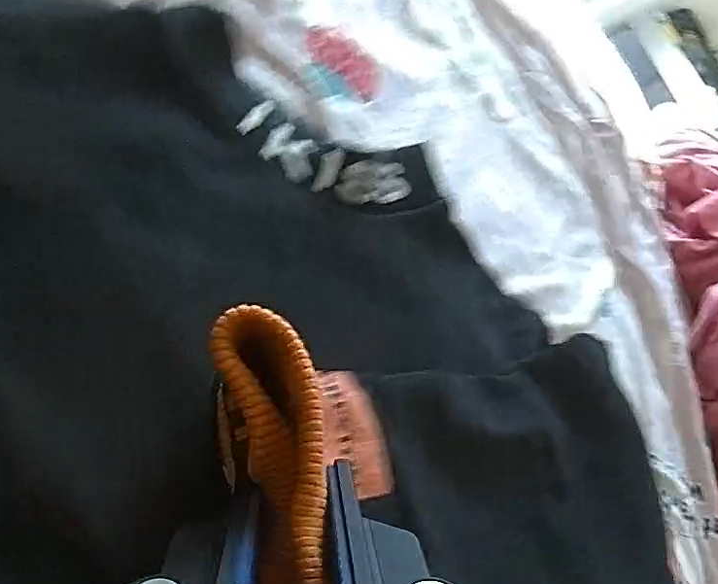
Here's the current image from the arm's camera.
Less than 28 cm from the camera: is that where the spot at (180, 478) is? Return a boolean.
True
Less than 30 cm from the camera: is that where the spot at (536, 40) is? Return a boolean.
False
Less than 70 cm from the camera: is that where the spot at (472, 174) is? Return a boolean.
True
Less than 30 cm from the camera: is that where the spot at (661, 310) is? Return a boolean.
False
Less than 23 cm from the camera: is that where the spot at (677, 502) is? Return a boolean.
False
